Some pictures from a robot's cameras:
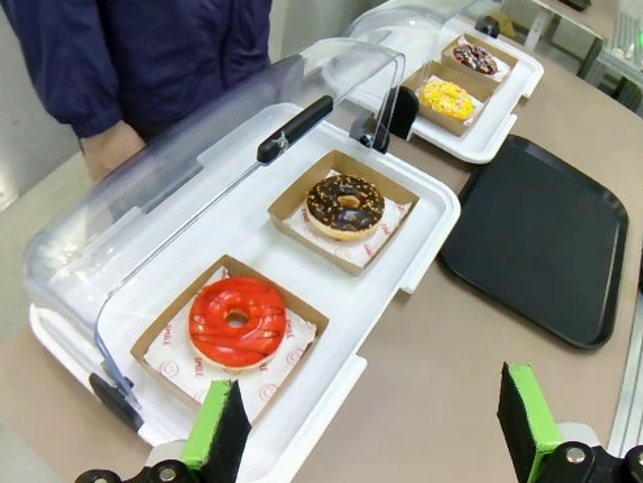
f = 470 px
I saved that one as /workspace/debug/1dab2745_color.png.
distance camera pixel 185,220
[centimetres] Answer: about 53 cm
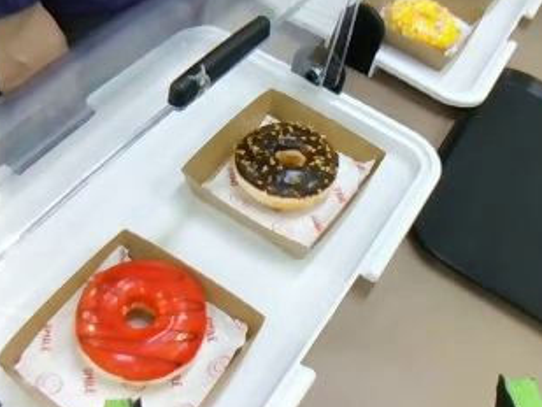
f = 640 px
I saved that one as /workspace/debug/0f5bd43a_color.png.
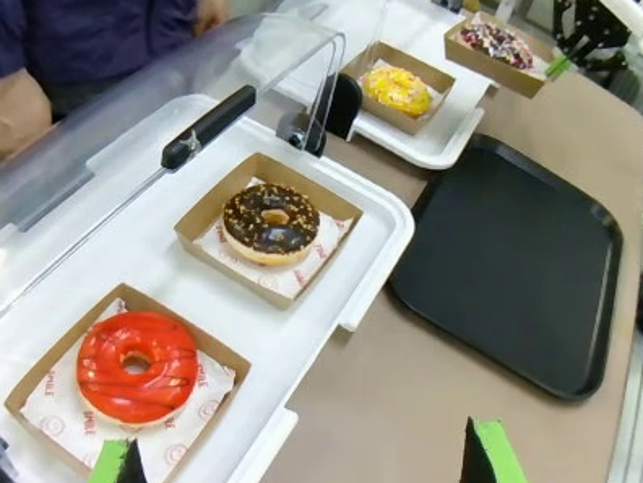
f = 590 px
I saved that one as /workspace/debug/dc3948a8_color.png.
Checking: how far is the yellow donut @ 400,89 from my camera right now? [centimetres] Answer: about 76 cm
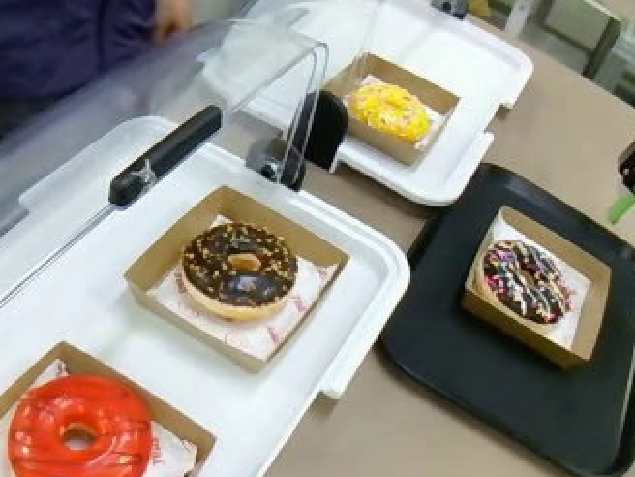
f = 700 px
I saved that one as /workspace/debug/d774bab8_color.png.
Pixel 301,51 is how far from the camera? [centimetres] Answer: about 51 cm
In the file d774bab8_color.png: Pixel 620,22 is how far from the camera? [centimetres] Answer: about 160 cm
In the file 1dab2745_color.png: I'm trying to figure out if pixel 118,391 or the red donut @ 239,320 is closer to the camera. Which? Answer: pixel 118,391
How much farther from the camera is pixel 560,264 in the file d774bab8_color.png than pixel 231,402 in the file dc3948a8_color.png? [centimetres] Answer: 27 cm
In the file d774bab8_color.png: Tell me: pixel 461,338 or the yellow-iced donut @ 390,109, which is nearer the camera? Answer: pixel 461,338
